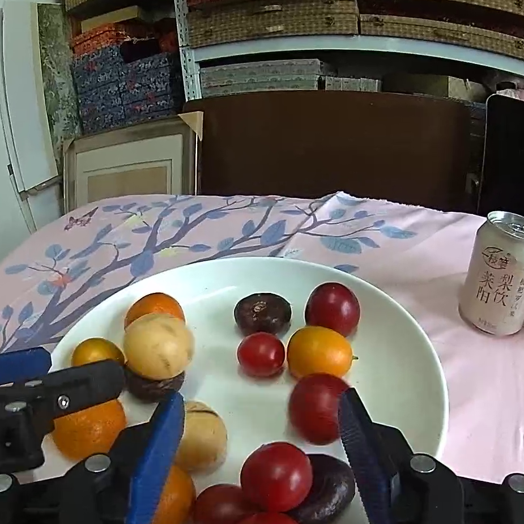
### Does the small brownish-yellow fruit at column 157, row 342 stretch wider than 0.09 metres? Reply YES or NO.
NO

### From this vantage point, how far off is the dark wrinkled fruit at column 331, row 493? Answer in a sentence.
The dark wrinkled fruit at column 331, row 493 appears at a camera distance of 0.137 metres.

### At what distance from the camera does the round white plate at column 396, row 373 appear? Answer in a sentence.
By my estimate, the round white plate at column 396, row 373 is 0.205 metres from the camera.

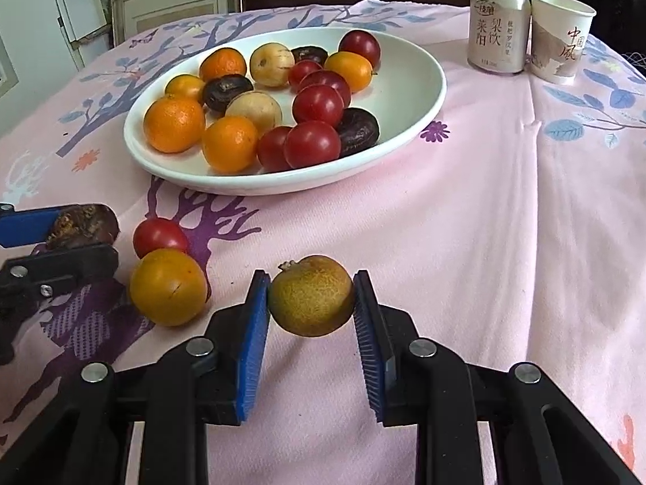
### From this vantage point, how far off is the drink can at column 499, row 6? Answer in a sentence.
The drink can at column 499, row 6 appears at a camera distance of 0.263 metres.

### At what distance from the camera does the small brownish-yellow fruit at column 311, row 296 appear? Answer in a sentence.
By my estimate, the small brownish-yellow fruit at column 311, row 296 is 0.105 metres from the camera.

